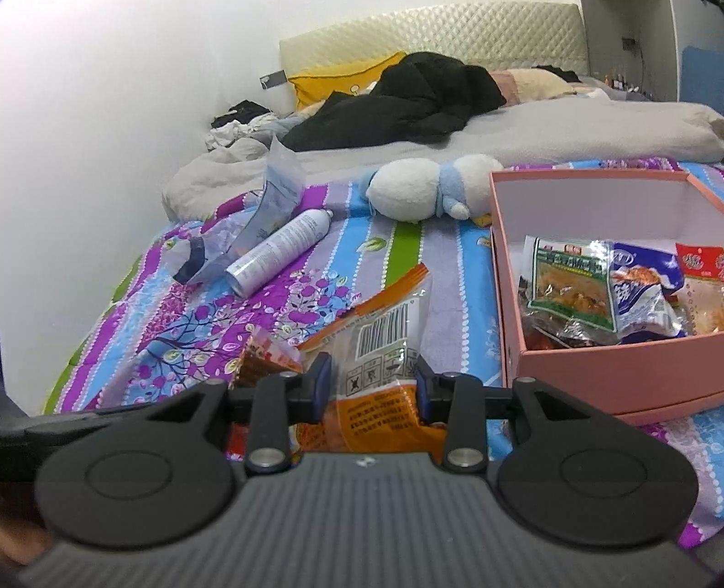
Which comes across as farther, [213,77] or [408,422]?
[213,77]

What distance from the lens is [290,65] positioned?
1.66 m

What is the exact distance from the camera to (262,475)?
0.179 ft

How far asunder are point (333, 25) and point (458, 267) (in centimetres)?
183.1

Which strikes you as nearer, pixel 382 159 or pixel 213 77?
pixel 382 159

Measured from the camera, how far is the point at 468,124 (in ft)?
2.67

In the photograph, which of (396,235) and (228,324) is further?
(396,235)

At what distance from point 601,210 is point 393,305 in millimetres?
428

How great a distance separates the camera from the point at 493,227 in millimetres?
386

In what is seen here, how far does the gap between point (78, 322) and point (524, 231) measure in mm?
1357

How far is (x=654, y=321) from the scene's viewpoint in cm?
22.4

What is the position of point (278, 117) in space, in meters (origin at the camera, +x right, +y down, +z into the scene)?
(-0.532, -1.103, 1.872)

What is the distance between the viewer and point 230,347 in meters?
0.42

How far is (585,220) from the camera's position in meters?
0.40

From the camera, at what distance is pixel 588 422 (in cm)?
5.9

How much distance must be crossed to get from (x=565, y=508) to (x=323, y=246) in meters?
0.56

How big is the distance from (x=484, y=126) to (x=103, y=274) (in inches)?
55.59

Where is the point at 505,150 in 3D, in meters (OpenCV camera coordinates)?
(0.288, -0.286, 0.591)

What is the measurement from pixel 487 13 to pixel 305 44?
106.3 centimetres

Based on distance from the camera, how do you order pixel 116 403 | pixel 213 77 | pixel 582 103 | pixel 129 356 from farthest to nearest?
1. pixel 213 77
2. pixel 582 103
3. pixel 129 356
4. pixel 116 403

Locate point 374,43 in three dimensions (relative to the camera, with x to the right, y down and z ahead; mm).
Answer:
(65, -1384, 1500)

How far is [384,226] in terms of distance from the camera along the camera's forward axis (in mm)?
580

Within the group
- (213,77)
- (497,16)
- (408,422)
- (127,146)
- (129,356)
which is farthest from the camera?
(213,77)
